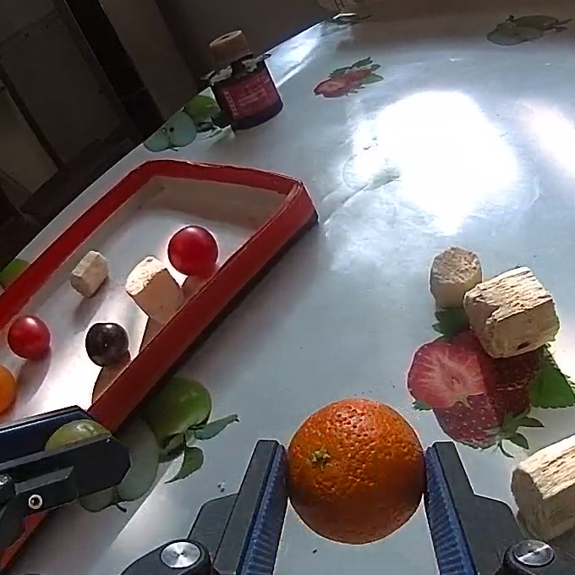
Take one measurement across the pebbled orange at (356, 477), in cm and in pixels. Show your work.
True size ≈ 3.6 cm
Endpoints: (353, 397), (359, 544)
Size in pixels = √((359 - 353)² + (544 - 397)²) = 147 px
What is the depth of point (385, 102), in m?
0.42
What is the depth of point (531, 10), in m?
0.49
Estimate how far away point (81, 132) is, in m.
1.88
